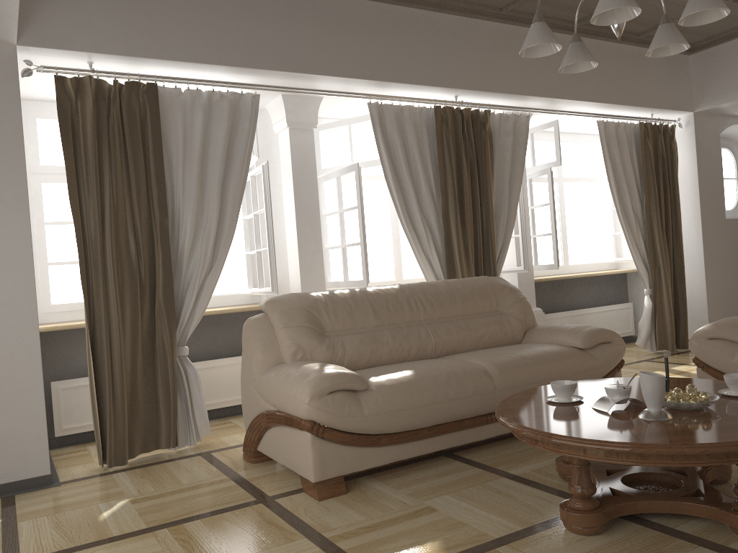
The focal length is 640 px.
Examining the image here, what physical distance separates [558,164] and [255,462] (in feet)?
12.6

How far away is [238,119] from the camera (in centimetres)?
413

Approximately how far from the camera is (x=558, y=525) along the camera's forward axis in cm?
236

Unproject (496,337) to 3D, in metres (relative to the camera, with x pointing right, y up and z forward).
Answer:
(0.80, -0.38, 3.98)

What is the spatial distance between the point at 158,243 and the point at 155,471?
1.29 meters

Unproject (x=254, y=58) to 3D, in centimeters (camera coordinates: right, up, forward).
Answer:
(-71, 136, 397)

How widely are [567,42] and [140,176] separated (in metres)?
3.70

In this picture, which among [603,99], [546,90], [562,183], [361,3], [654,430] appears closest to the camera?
[654,430]

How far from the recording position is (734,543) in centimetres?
211

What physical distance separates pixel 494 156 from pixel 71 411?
3600 millimetres

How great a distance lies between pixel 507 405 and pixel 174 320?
6.86ft

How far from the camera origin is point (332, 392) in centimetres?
288

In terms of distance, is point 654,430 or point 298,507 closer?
point 654,430

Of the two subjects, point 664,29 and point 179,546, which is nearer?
point 179,546

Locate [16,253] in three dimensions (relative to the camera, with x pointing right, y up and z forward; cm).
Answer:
(-182, 12, 329)

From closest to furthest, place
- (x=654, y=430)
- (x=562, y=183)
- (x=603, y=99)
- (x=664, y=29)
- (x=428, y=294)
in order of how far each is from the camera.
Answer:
1. (x=654, y=430)
2. (x=664, y=29)
3. (x=428, y=294)
4. (x=603, y=99)
5. (x=562, y=183)

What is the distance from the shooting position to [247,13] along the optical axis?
13.0ft

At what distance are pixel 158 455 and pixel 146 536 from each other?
1.27 meters

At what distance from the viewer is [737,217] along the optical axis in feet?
22.9

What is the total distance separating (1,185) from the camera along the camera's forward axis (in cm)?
326

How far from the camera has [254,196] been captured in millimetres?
4640

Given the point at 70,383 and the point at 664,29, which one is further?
the point at 70,383

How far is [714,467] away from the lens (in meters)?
2.61
